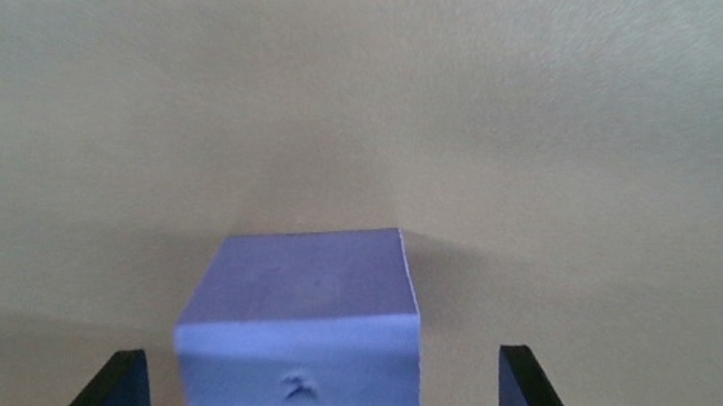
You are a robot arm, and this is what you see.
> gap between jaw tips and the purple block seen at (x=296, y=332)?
24 millimetres.
